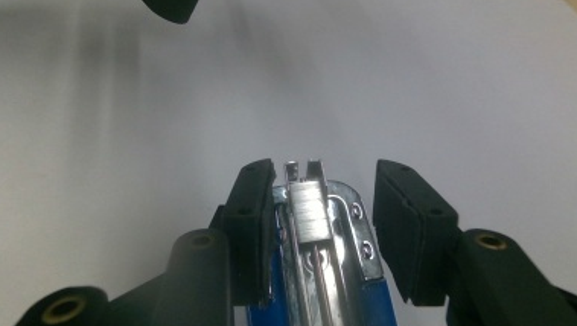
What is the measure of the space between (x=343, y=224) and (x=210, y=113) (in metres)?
0.106

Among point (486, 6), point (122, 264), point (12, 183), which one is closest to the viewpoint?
point (122, 264)

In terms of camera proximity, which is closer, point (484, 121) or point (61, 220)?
point (61, 220)

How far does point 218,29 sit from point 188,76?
0.052 m

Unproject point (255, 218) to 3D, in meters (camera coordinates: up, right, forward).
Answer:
(-0.012, -0.007, 0.073)

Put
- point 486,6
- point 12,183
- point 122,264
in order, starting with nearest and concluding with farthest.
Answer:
point 122,264, point 12,183, point 486,6

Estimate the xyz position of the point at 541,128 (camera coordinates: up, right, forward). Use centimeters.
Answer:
(2.0, 14.6, 18.7)

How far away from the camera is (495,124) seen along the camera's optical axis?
18.9cm

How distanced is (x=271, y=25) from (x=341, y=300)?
0.659ft

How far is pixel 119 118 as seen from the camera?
195 millimetres

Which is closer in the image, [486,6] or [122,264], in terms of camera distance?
[122,264]

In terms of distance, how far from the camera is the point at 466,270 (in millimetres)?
63

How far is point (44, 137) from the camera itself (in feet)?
0.616

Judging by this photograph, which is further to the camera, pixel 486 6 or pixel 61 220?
pixel 486 6

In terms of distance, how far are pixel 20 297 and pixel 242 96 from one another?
14.4cm

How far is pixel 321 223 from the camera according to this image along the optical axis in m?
0.123

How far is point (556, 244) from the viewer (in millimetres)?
149

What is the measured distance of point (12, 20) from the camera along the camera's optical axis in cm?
24.9

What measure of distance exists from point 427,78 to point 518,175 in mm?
80

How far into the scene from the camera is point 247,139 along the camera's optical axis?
185mm

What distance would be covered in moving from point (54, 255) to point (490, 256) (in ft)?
0.559

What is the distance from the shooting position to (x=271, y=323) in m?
0.121

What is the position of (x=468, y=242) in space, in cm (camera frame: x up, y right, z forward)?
(-1.6, 3.7, 6.7)
